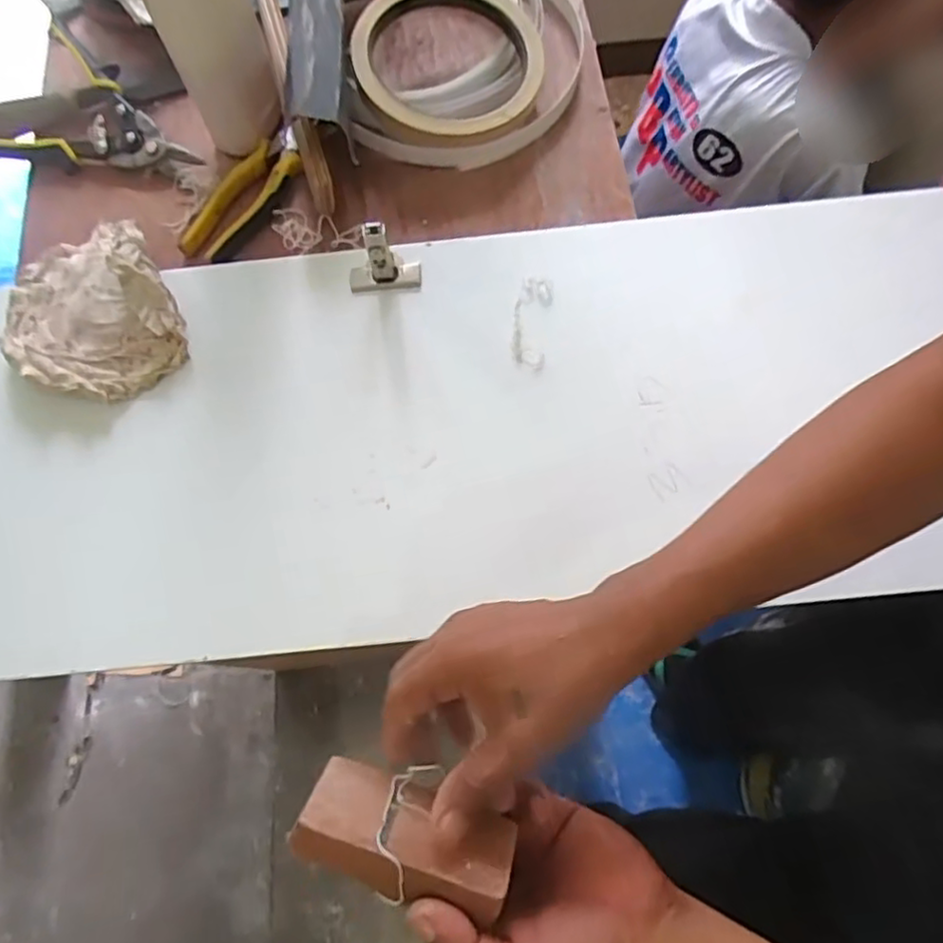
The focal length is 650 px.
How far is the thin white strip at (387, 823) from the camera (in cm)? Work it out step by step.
Edge pixels: (423, 763), (384, 902)
Actual size ~ 7.2 cm
Size in pixels = sqrt((423 - 384)**2 + (902 - 763)**2) = 144 px
Depth = focal length * actual size / size in pixels = 650 * 7.2 / 144 = 32.5 cm
